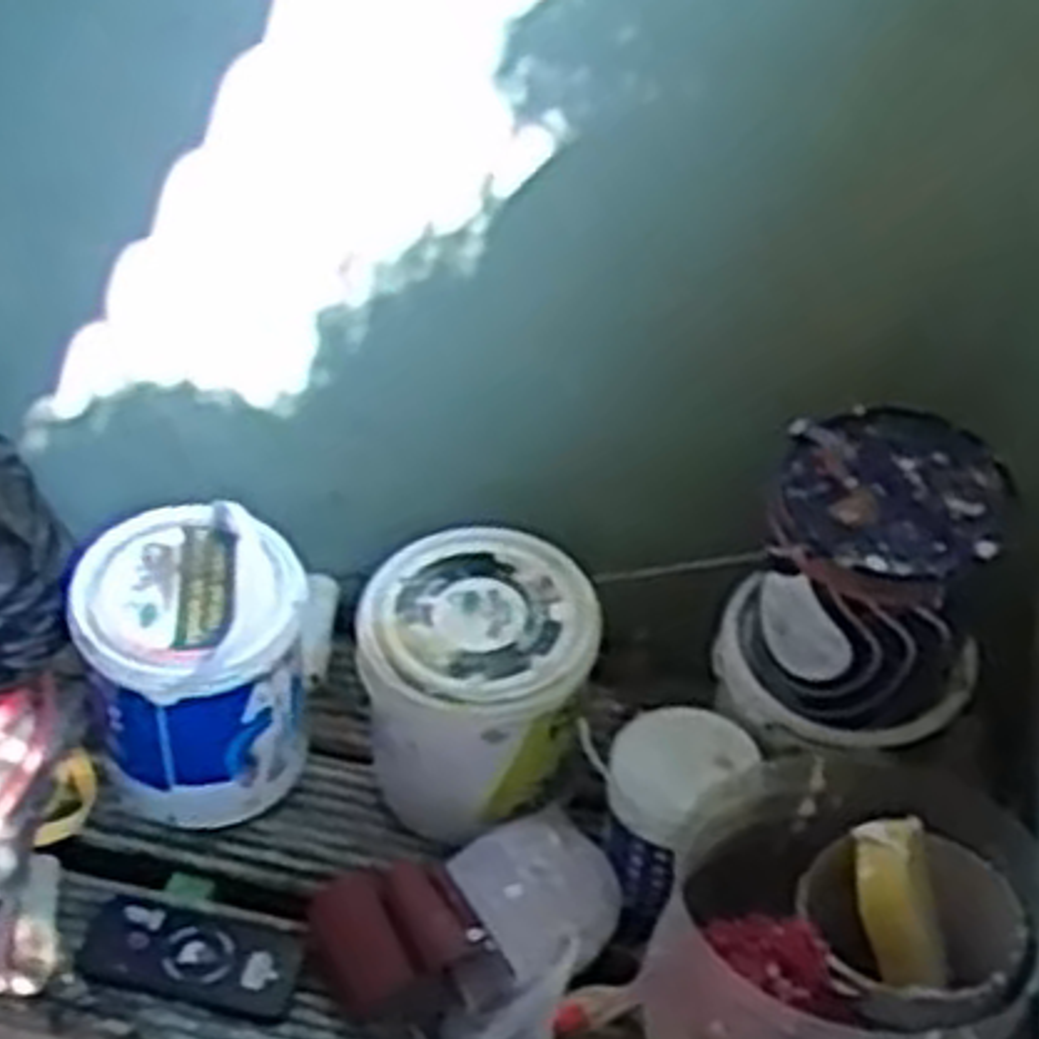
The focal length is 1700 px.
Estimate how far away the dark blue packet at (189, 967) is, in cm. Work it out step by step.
Edges: (87, 929), (296, 983)
Actual size: about 16.8 cm
Apparent size = sqrt((296 - 87)^2 + (983 - 929)^2) = 216 px
Depth = focal length * actual size / apparent size = 1700 * 16.8 / 216 = 132.2 cm
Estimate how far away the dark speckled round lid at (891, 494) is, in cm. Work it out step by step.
Edges: (770, 502), (1012, 502)
Actual size: about 16.3 cm
Apparent size = 1012 - 770 = 242 px
Depth = focal length * actual size / apparent size = 1700 * 16.3 / 242 = 114.5 cm
